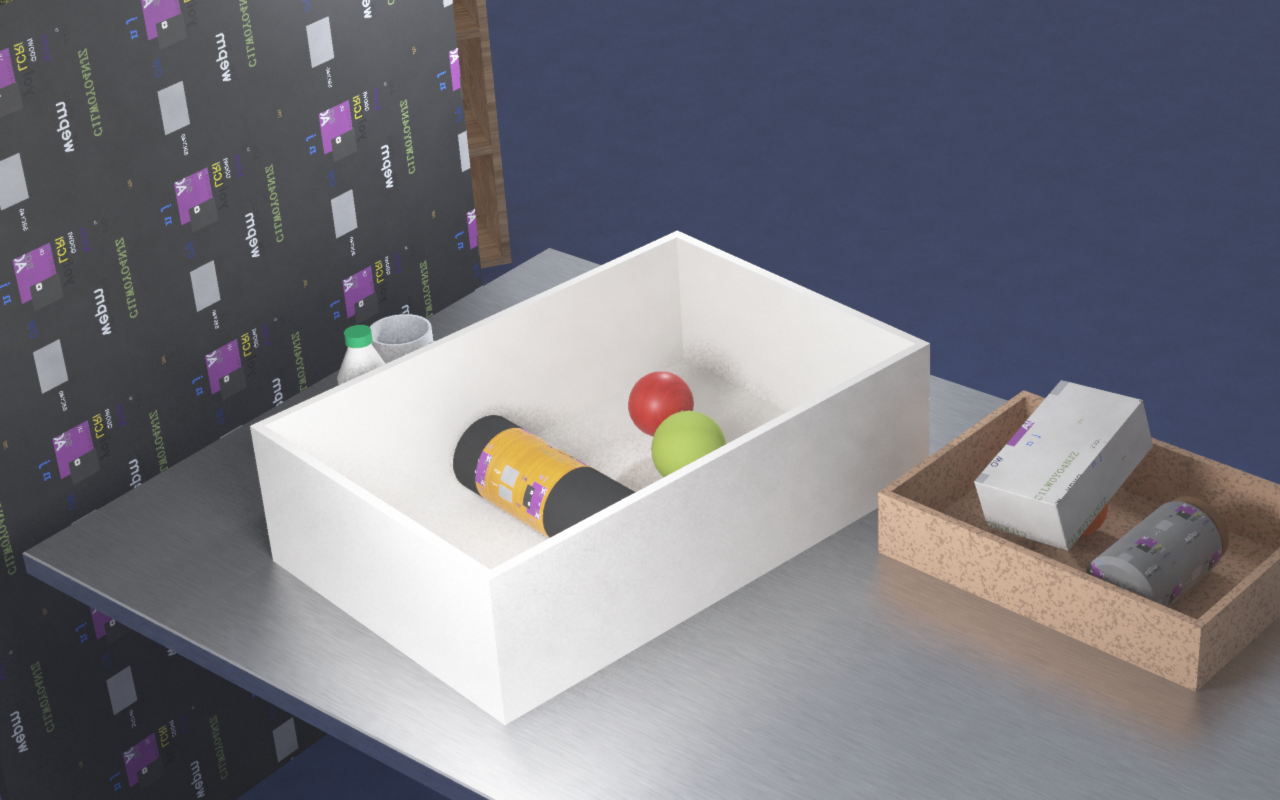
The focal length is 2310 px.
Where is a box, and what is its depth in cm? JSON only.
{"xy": [1064, 464], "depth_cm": 233.2}
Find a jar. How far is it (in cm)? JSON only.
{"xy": [1165, 551], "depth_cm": 226.7}
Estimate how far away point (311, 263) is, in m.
2.96
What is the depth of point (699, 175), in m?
4.75
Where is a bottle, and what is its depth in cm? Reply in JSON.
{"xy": [531, 476], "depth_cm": 244.9}
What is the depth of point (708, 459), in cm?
229.0
